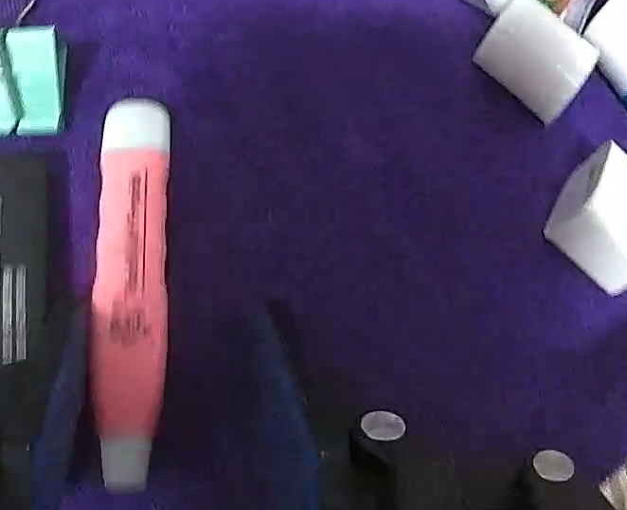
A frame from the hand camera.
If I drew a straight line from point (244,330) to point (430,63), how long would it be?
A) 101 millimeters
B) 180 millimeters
A)
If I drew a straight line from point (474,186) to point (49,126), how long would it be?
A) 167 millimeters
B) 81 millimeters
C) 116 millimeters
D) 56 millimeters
C)
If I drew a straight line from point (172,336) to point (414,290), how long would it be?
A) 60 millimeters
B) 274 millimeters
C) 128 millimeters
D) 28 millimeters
A)
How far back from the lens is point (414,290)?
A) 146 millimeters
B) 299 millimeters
A)
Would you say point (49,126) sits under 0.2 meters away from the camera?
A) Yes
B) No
A)
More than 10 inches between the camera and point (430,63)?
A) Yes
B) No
B)
